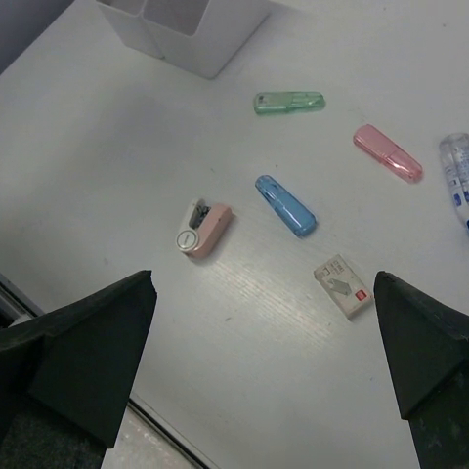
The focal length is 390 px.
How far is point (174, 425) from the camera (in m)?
0.352
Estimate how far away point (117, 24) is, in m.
0.529
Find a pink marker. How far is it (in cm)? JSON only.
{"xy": [370, 139], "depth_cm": 41.8}
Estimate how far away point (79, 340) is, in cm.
9.5
